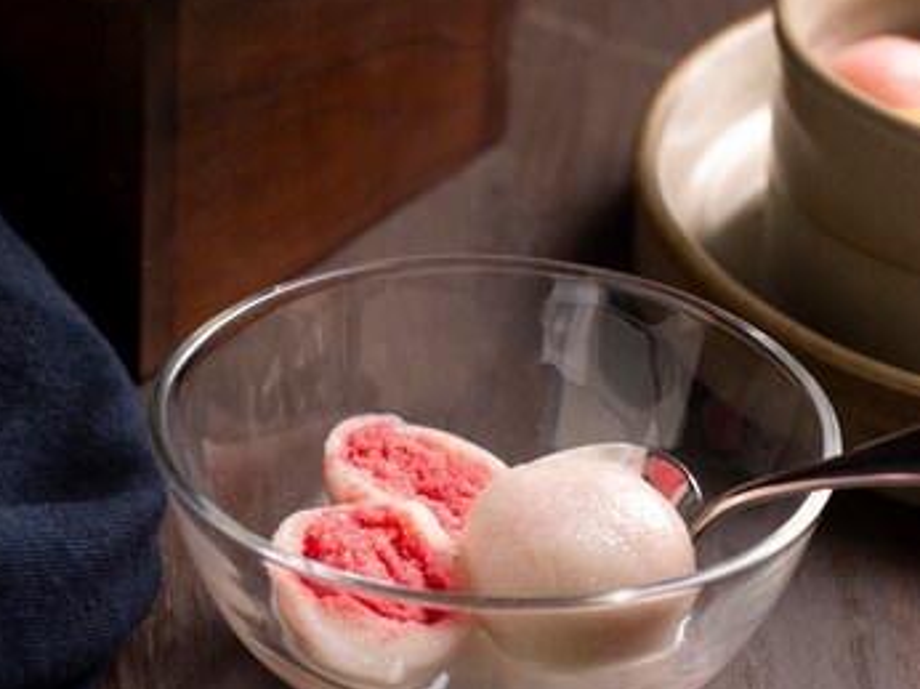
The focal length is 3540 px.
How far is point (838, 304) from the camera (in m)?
0.737
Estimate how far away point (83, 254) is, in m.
0.748
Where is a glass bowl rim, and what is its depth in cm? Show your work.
Pixel: (471, 599)
Edges: (152, 408), (838, 450)
Span in the image = √((838 − 152)² + (450 − 408)²) = 687 px
Actual span ≈ 12.3 cm
Distance = focal length × actual span ÷ span in the image = 3540 × 12.3 ÷ 687 = 63.4 cm
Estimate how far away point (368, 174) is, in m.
0.802
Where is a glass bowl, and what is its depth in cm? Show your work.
Pixel: (517, 411)
Edges: (155, 437), (814, 522)
Span in the image = √((814 − 155)² + (522 − 437)²) = 664 px
Actual span ≈ 13.0 cm
Distance = focal length × actual span ÷ span in the image = 3540 × 13.0 ÷ 664 = 69.3 cm
